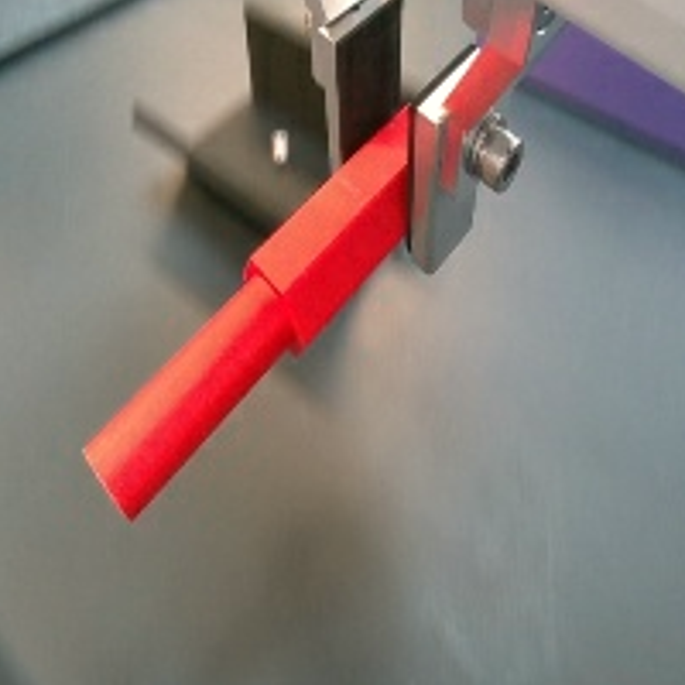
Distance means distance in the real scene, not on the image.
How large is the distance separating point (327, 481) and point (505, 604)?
0.072m

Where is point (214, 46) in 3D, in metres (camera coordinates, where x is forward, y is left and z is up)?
(0.365, 0.088, 0.153)

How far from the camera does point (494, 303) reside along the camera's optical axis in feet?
0.822

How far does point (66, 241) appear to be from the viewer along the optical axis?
27.0 cm

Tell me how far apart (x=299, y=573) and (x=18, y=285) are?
6.75 inches

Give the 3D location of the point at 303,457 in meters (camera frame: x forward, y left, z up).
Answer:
(0.211, 0.015, -0.033)

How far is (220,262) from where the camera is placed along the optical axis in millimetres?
263

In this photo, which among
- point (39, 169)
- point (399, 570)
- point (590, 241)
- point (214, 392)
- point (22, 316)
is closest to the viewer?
point (214, 392)

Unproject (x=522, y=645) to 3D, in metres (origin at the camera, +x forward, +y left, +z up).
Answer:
(0.177, -0.060, -0.075)

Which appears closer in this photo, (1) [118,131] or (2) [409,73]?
(1) [118,131]

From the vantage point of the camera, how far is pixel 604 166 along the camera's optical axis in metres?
0.303

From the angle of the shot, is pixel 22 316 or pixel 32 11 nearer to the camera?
pixel 22 316

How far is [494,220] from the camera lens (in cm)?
27.9

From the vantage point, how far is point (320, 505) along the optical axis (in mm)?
202

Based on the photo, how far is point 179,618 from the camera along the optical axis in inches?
7.19

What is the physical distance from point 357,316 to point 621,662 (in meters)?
0.143

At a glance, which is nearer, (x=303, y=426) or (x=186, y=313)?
(x=303, y=426)

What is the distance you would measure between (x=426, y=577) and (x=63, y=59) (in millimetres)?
339

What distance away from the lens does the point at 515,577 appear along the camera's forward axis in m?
0.188

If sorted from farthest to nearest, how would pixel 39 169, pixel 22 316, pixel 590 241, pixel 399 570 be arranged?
1. pixel 39 169
2. pixel 590 241
3. pixel 22 316
4. pixel 399 570

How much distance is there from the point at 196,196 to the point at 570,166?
0.213 meters

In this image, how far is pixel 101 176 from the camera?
0.296 metres

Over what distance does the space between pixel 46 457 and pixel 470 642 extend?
16.5 cm
